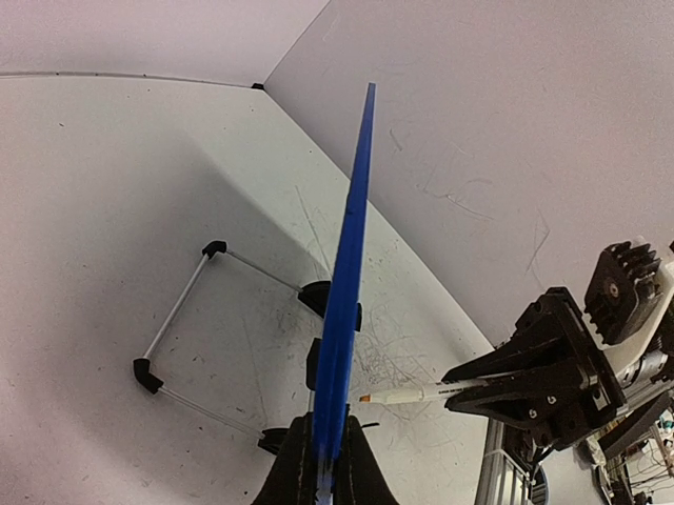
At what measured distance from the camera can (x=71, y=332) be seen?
190 millimetres

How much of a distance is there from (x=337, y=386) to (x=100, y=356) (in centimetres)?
20.1

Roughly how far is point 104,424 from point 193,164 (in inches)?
11.87

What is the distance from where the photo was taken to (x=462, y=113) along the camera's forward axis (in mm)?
583

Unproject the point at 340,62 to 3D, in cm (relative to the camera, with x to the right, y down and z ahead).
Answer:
(2.5, -36.9, 65.7)

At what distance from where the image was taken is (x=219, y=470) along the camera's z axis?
199 mm

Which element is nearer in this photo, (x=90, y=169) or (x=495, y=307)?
(x=90, y=169)

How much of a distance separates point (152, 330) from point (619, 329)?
11.66 inches

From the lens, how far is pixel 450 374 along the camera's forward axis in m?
0.197

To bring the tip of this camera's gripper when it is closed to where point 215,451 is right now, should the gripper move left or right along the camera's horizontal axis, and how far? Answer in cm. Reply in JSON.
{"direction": "left", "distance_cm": 7.6}

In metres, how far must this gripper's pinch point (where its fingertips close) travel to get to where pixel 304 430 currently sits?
0.016

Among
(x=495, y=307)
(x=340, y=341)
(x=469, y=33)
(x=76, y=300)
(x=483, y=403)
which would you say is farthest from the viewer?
(x=495, y=307)

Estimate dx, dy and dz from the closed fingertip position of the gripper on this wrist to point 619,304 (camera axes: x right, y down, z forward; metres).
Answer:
(0.142, -0.023, 0.039)

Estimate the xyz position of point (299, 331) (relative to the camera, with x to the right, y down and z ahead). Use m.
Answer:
(-0.027, 0.082, 0.336)

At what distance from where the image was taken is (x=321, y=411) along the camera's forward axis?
0.234 ft

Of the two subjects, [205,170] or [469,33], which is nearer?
[205,170]

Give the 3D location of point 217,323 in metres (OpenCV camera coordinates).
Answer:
(-0.091, 0.064, 0.280)

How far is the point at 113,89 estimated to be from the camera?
37.7 centimetres

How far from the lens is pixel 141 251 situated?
272mm

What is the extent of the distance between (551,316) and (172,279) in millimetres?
283

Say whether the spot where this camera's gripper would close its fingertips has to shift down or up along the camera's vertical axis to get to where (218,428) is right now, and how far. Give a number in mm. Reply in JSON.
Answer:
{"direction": "down", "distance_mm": 76}

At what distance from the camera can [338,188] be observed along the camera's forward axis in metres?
0.610

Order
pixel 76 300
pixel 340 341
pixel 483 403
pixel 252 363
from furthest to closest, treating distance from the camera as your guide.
pixel 252 363 → pixel 76 300 → pixel 483 403 → pixel 340 341

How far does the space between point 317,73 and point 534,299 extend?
0.622m

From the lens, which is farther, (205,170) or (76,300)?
(205,170)

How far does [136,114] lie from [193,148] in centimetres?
8.8

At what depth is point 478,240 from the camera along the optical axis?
2.042ft
